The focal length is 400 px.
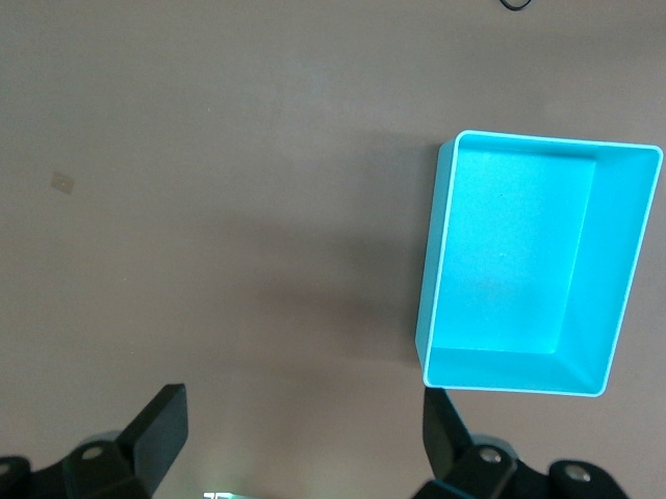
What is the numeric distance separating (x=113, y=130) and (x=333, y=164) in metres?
0.299

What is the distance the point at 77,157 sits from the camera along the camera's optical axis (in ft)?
1.784

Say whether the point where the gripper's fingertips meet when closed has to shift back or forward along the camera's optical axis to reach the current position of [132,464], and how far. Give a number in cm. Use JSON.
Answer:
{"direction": "back", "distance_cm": 5.1}

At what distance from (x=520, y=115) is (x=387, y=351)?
0.381m

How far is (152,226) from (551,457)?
2.337 feet

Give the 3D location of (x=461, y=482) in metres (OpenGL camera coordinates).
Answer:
(0.030, -0.055, -0.095)

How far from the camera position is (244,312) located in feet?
1.939

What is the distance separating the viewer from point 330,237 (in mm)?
569

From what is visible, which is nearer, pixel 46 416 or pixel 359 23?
pixel 359 23

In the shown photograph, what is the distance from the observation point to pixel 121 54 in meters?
0.517

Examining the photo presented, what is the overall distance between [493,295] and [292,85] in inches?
16.01

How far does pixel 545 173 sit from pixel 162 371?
627mm

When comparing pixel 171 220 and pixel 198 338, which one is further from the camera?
pixel 198 338

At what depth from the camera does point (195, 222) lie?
0.563 metres

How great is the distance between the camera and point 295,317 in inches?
23.35

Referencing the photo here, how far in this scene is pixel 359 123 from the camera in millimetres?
538

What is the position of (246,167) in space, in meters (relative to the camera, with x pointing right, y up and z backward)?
(-0.122, 0.114, -0.549)

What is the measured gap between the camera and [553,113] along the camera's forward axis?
0.537 m

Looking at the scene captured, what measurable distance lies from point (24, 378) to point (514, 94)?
0.825m

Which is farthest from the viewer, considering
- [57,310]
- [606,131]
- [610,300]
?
[57,310]

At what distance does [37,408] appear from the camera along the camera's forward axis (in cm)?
62.2

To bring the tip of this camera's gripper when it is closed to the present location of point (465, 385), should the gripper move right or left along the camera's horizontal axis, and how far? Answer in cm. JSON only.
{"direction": "right", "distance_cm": 17.5}

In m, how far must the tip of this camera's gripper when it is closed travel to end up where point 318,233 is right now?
0.413

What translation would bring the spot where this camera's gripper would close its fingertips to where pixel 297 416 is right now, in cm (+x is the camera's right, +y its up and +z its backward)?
(-4.9, -19.9, -46.3)

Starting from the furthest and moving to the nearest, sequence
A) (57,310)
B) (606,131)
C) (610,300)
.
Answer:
(57,310), (606,131), (610,300)

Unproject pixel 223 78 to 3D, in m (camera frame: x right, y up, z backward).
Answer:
(-0.147, 0.226, -0.525)
